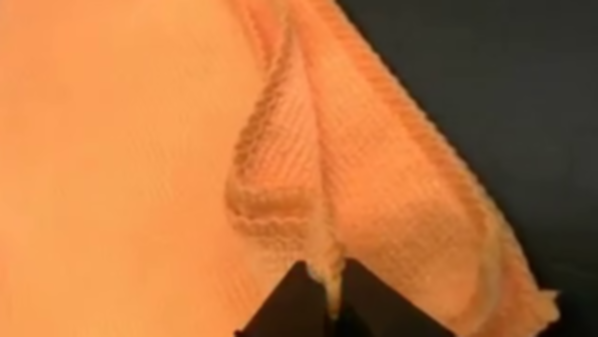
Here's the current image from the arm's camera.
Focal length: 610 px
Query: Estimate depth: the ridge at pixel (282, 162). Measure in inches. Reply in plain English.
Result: In camera coordinates, the ridge at pixel (282, 162) has a depth of 5.3 inches.
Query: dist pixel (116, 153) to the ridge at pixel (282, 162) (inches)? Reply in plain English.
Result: The distance from pixel (116, 153) to the ridge at pixel (282, 162) is 2.3 inches.
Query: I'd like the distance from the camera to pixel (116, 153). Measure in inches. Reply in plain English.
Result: In this image, the depth of pixel (116, 153) is roughly 6.6 inches.
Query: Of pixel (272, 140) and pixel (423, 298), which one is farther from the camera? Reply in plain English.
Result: In this photo, of pixel (423, 298) and pixel (272, 140), the more distant one is pixel (272, 140).
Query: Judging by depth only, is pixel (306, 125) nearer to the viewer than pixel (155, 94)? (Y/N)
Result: Y.
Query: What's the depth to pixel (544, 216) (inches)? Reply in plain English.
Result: From the viewpoint of this photo, pixel (544, 216) is 4.7 inches away.
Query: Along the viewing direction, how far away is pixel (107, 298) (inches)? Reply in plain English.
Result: The distance from the camera to pixel (107, 298) is 6.3 inches.
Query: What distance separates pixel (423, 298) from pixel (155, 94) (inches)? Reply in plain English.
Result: The distance of pixel (423, 298) from pixel (155, 94) is about 3.6 inches.
